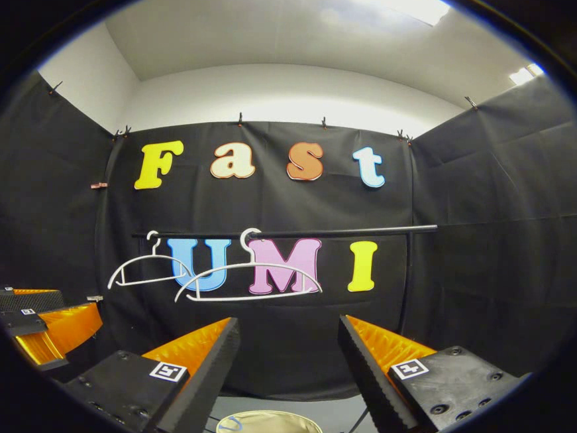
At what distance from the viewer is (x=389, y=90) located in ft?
5.296

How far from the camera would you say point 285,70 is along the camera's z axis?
1.573 m

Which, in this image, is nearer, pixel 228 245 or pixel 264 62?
pixel 228 245

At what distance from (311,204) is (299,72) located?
155.7 centimetres

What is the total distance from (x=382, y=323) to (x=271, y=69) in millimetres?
2489

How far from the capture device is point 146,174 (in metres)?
0.950

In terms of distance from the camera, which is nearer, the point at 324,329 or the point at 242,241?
the point at 242,241

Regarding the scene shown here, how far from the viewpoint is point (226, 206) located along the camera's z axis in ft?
3.353

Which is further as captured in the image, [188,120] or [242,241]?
[188,120]

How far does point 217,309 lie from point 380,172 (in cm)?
125.2

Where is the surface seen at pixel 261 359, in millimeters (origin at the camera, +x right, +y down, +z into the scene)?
(-144, 864, 882)

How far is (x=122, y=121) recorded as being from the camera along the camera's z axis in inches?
45.39

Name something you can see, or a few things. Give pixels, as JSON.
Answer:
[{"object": "round beige hamper", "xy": [265, 432]}]

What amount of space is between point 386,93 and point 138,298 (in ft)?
8.820

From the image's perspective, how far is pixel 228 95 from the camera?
4.718ft

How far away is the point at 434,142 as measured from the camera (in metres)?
1.021

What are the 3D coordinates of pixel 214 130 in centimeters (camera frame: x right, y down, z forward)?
(-42.1, -56.6, 107.8)

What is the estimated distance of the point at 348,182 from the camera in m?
1.129
